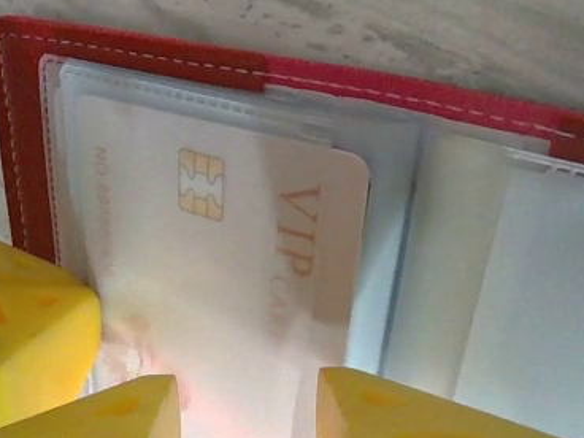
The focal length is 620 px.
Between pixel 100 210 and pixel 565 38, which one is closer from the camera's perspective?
pixel 565 38

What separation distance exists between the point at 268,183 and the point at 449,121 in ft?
0.09

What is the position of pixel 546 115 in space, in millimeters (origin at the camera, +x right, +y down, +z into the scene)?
(34, -14, 86)

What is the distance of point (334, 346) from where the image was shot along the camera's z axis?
102 millimetres

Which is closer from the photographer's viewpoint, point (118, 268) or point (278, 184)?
point (278, 184)

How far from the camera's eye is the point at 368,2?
9.0cm

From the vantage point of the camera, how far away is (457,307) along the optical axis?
0.335 feet

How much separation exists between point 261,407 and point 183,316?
21 mm

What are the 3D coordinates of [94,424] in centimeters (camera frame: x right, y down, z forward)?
(-2.4, 2.5, 7.5)

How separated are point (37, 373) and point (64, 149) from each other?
0.133ft

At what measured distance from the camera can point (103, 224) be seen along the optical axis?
0.11 meters

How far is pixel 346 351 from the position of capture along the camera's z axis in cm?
10.2

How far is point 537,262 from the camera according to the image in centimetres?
9.4

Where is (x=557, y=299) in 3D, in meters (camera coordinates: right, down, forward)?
(0.039, 0.012, 0.095)

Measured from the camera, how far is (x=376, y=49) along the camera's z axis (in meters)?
0.09

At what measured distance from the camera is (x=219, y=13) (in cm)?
10.1

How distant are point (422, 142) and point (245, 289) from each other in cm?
3.8

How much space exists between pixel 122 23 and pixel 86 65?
0.035ft

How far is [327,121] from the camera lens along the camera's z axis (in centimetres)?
9.0

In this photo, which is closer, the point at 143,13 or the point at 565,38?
the point at 565,38

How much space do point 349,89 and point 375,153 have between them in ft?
0.04
